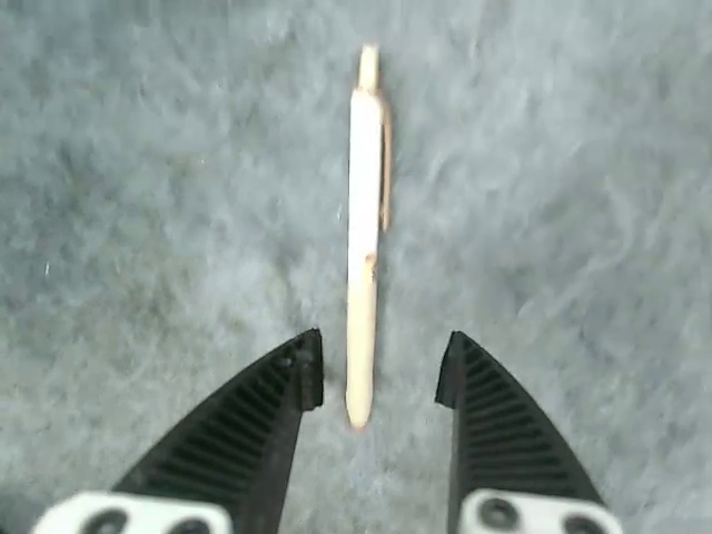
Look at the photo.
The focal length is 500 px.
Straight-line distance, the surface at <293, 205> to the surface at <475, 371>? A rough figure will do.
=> approx. 10 centimeters
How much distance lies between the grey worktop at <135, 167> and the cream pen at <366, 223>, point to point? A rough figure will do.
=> approx. 8 centimeters
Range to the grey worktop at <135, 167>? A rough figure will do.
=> approx. 18 centimeters
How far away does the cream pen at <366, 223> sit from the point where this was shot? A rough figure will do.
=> approx. 18 centimeters
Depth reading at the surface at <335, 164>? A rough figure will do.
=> approx. 18 centimeters
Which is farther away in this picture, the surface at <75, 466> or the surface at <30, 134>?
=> the surface at <75, 466>
